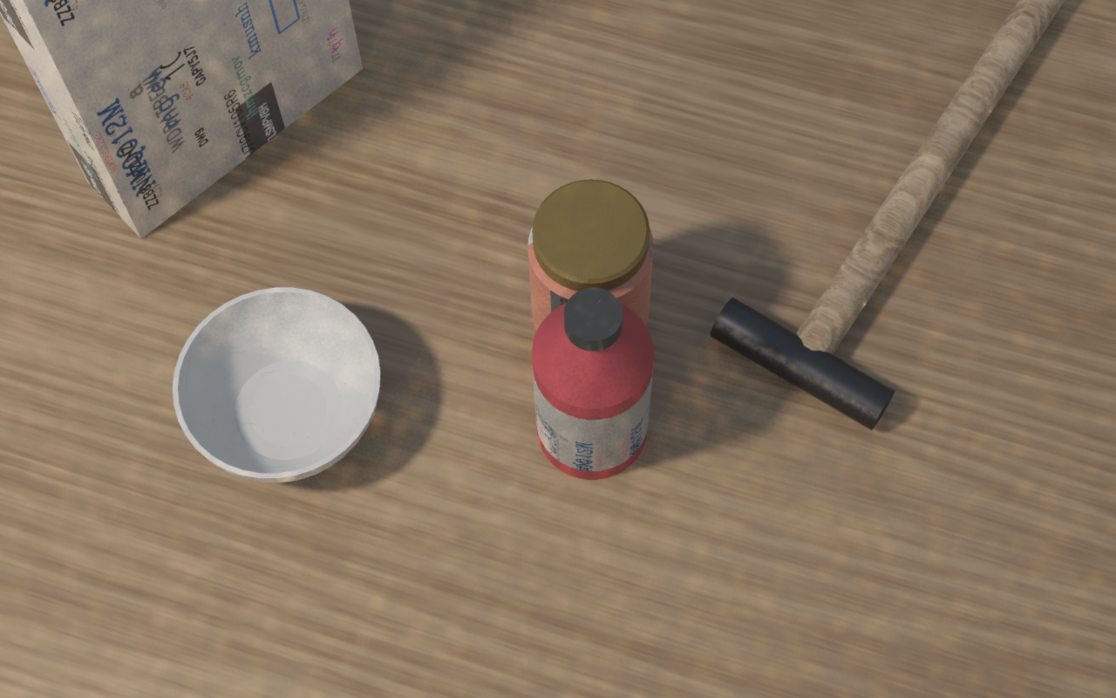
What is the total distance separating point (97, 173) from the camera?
1048 mm

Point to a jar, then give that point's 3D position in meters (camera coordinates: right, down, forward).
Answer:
(589, 248), at (0.017, -0.055, 0.949)

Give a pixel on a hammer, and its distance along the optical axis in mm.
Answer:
(883,239), 1053 mm

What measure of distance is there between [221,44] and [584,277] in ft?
0.839

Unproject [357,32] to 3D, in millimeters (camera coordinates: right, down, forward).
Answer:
(-131, -207, 1149)

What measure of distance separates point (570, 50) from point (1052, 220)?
324mm

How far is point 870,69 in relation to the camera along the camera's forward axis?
3.714ft

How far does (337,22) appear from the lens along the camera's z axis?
42.39 inches

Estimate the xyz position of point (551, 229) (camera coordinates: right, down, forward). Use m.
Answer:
(-0.004, -0.065, 0.954)

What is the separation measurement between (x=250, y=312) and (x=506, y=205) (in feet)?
0.579

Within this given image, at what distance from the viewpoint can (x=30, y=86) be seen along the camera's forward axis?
113.6cm

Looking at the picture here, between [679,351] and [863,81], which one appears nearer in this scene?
[679,351]

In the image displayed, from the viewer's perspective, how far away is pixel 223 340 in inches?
40.50

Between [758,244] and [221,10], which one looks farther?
[758,244]

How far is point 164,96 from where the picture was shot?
3.281ft

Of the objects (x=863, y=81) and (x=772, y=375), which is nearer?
(x=772, y=375)

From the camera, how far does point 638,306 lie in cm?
99.2

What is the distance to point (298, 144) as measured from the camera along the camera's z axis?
1115mm

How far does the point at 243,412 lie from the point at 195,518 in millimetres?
69
